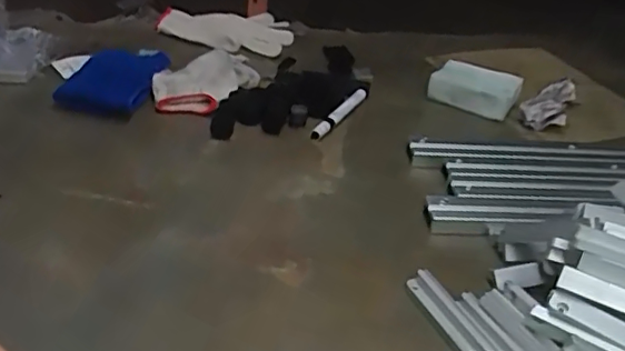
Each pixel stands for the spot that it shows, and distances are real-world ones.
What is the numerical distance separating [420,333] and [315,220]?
0.535ft

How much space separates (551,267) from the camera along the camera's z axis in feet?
1.838

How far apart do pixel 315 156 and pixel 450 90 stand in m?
0.243

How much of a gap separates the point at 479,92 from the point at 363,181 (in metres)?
0.261

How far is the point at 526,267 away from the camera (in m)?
0.570

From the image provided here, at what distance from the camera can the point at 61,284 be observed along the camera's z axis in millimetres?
544

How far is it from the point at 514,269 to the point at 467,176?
0.163 metres

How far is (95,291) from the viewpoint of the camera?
0.534 meters

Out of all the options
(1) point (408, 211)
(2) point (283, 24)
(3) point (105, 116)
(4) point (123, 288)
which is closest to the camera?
(4) point (123, 288)

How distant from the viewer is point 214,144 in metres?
0.749

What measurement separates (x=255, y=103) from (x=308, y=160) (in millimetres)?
141

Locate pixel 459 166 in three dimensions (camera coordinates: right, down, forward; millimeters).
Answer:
(169, -11, 726)

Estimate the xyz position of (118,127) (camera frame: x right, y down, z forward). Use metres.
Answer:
(-0.231, -0.058, 0.743)

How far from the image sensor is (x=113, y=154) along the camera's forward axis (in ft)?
2.316

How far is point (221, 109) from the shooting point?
0.816 m

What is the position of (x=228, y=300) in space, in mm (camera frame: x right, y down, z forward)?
(-73, 109, 540)

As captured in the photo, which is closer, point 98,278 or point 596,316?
point 596,316

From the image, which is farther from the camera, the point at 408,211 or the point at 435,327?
the point at 408,211

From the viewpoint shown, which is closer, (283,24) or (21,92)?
(21,92)

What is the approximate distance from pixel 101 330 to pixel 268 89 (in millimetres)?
463

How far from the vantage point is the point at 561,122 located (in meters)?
0.830

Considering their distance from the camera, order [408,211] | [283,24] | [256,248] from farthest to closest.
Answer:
1. [283,24]
2. [408,211]
3. [256,248]

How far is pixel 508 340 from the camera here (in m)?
0.493
